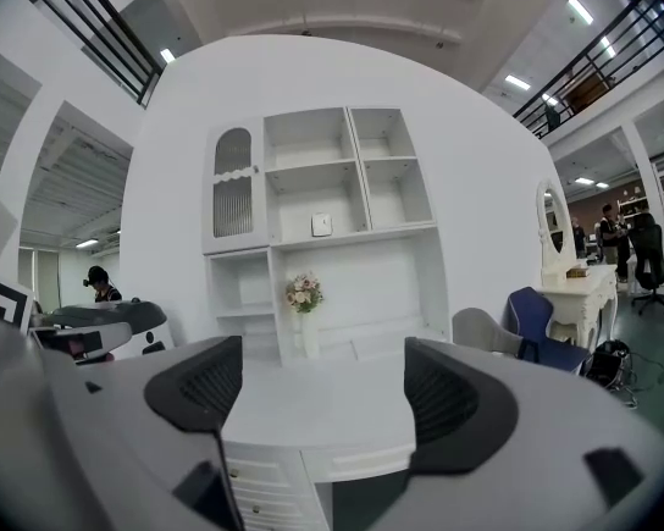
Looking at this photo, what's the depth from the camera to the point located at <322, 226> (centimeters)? 68.5 cm
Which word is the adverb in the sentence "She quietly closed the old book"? Quietly
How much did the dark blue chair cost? Can't tell from the photo
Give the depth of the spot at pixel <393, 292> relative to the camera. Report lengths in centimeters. 94.5 cm
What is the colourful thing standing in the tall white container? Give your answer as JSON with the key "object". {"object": "bouquet of flowers"}
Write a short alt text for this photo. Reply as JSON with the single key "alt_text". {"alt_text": "Wide-angle view past two gripper jaws of a white desk with a shelved hutch in a large indoor space"}
